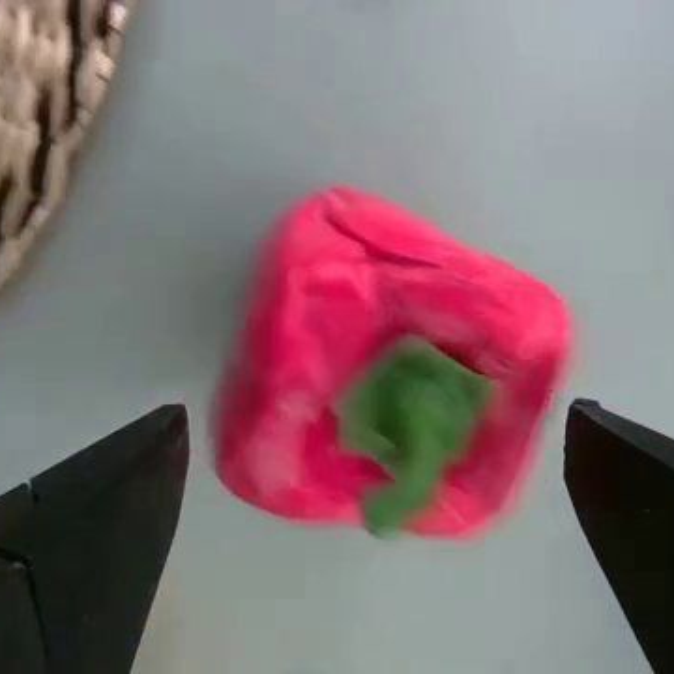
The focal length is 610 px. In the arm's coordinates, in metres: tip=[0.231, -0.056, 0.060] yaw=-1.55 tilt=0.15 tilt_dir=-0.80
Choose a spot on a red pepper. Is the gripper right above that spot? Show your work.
Red pepper: at (369, 281)
Spot straight below the gripper: (380, 416)
Gap right in the image ≈ -0.001 m
Gap up in the image ≈ 0.025 m
Image right, in the arm's axes = (cos(yaw), sin(yaw)) = (cos(-1.55), sin(-1.55)) = (0.021, -1.000)
Image up, in the arm's axes = (-sin(yaw), cos(yaw)) = (1.000, 0.021)
Move = gap right × image right + gap up × image up = -0.001 × (0.021, -1.000) + 0.025 × (1.000, 0.021) = (0.025, 0.002) m
Goal = tip + move = (0.231, -0.056) + (0.025, 0.002) = (0.256, -0.054) m
Distance to move = √(0.025² + 0.002²) = 0.025 m
Lined up (within 0.02 m)? 0.025 ≥ 0.02, so no
